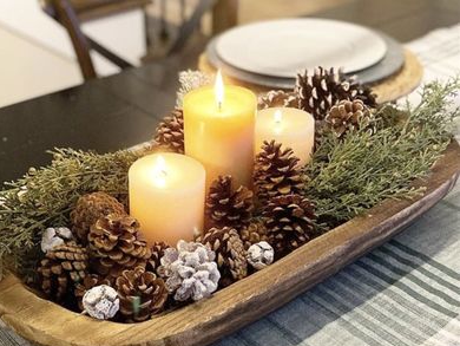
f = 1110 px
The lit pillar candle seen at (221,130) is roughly 0.08 m across.
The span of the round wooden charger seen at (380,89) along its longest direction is 0.33 m.
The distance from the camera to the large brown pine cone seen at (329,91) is 1.35 m.
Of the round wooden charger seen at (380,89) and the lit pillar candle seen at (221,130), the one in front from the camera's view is the lit pillar candle.
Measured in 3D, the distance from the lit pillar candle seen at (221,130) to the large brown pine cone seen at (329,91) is 0.21 m.
